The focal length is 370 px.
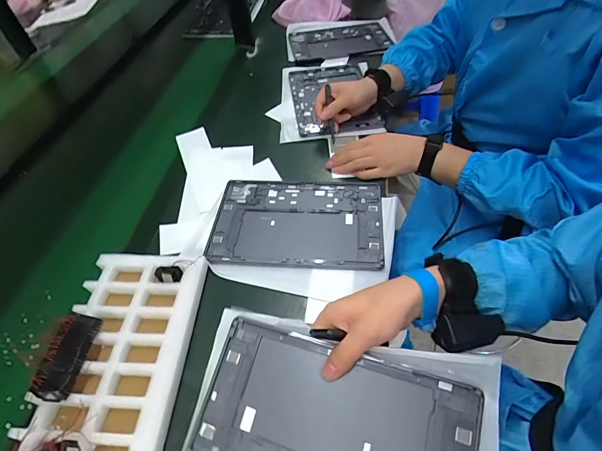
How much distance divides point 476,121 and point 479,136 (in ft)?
0.089

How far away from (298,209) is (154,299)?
0.801ft

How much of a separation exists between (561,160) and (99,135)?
1809 millimetres

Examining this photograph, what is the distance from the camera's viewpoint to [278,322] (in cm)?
39.2

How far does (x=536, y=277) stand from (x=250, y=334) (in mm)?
305

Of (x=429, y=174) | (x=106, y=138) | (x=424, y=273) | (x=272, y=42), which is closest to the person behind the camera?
(x=424, y=273)

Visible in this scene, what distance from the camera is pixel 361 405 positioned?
35.2 cm

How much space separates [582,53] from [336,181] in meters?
0.354

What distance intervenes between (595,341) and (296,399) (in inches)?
10.52

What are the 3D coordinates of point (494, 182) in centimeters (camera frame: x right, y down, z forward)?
(28.5, -6.3, 53.7)

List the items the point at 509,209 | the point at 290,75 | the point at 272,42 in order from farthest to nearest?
the point at 272,42, the point at 290,75, the point at 509,209

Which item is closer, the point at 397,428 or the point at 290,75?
the point at 397,428

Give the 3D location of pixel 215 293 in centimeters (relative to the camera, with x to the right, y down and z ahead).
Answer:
(-11.5, 9.1, 49.2)

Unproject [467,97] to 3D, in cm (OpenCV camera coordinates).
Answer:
(29.6, -22.9, 65.1)

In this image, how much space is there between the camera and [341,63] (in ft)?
2.790

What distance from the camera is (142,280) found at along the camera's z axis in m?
0.485

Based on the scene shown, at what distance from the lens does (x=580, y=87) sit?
45.3 cm

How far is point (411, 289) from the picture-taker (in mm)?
366

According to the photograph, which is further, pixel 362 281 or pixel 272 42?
pixel 272 42

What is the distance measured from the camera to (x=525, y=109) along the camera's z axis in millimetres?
542

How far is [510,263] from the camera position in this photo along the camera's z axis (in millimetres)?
384

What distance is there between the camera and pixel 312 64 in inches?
34.77

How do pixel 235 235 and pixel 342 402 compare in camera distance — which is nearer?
pixel 342 402
